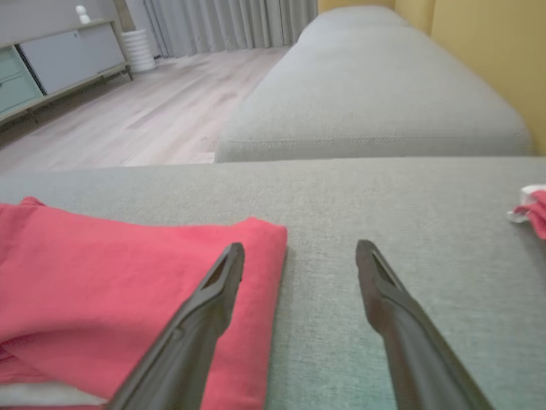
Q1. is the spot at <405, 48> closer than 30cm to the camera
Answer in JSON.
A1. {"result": false}

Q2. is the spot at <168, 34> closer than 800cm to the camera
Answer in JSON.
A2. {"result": true}

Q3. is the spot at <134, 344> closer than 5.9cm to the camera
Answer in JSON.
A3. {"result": false}

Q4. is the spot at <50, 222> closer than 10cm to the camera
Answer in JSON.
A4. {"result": false}

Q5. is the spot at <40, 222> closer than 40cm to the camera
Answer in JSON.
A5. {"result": true}

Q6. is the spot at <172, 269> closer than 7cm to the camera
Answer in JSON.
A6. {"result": false}

